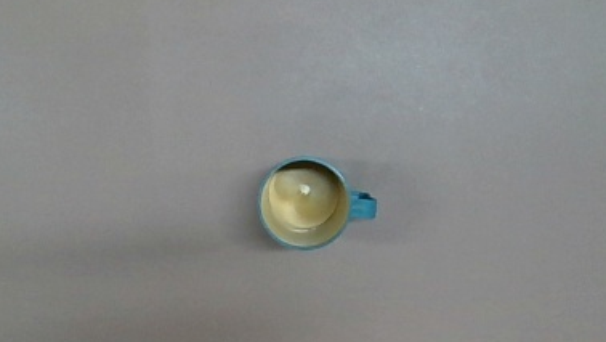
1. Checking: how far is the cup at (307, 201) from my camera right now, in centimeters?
Depth: 62.7 centimeters.
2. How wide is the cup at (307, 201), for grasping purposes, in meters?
Just about 0.089 meters.
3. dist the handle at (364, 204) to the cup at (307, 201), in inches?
approx 2.4 inches
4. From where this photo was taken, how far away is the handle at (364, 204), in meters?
Depth: 0.601 meters.
